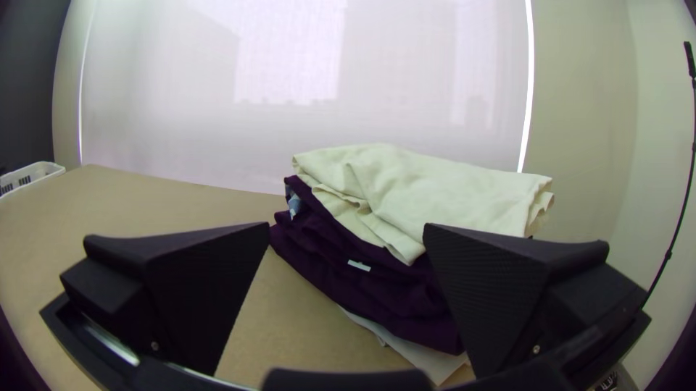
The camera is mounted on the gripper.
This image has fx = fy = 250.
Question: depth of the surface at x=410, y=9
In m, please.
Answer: 0.576

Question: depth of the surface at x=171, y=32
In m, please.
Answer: 0.584

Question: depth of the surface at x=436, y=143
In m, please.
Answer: 0.658

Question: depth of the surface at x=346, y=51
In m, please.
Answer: 0.608

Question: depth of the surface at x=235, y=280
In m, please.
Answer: 0.073

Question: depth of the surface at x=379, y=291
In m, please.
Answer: 0.203

